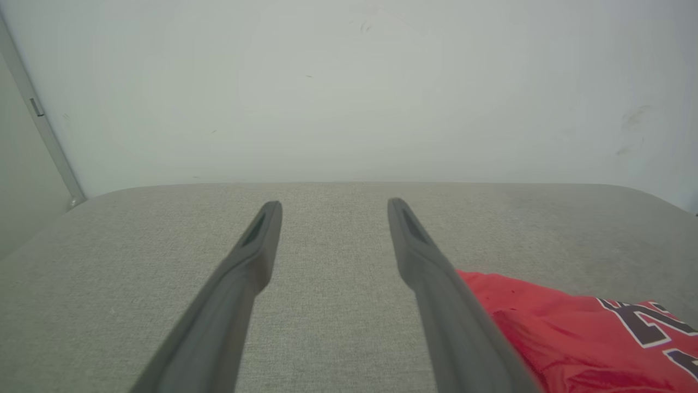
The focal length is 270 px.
[request] What distance separates the surface at (476, 189) from the camera in m? A rough figure will do.
[reply] About 0.48 meters
[request] What distance separates the surface at (161, 122) from the camera in m? A rough figure will do.
[reply] About 0.57 meters
[request] What distance separates the surface at (469, 168) from the camera in m? A rough figure will do.
[reply] About 0.69 meters
[request] What distance separates the surface at (255, 350) from the camera in m? A rough figure will do.
[reply] About 0.21 meters
[request] What distance separates the surface at (384, 340) from the camera in m? A rough figure will do.
[reply] About 0.22 meters
[request] What distance separates the surface at (252, 46) from the camera in m? A rough figure will do.
[reply] About 0.52 meters
[request] How far off is the surface at (611, 279) from whoever took this picture in m? A rough figure will do.
[reply] About 0.29 meters
[request] Tell me the distance between the surface at (161, 122) and the surface at (384, 340). Measure in m. A rough figure will do.
[reply] About 0.62 meters
